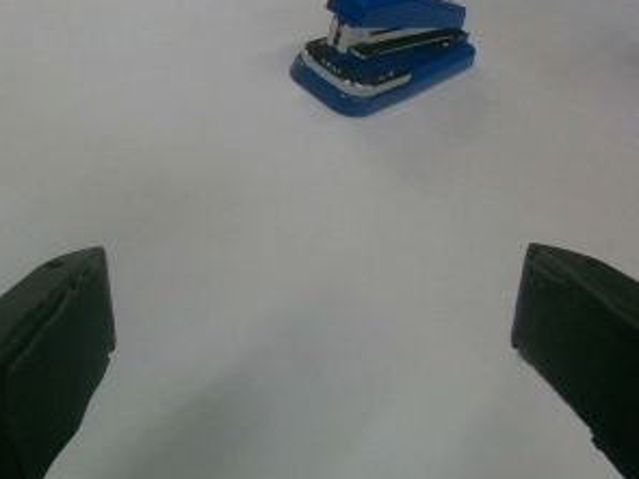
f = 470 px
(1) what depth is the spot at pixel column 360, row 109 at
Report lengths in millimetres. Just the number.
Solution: 263
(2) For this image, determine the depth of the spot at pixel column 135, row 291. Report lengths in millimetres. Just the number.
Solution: 162
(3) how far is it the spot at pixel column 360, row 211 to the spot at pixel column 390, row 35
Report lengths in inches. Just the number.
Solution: 4.8
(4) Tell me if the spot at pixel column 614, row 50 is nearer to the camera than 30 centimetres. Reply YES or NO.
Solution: NO.
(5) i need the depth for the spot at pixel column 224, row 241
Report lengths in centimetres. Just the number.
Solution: 18.6
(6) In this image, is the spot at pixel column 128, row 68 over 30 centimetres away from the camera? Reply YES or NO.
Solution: NO.
